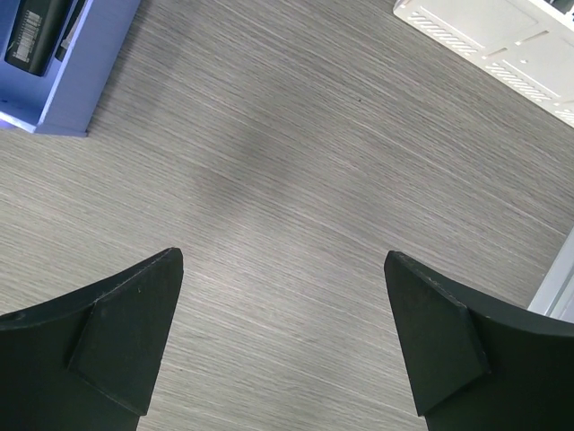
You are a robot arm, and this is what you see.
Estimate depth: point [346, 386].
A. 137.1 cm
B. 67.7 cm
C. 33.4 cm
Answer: C
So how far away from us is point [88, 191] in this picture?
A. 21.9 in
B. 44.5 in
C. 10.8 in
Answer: C
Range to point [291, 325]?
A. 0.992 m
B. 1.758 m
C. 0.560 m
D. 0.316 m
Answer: D
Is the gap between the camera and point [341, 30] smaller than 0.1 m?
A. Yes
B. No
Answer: B
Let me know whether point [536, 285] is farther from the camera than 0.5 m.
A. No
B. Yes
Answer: A
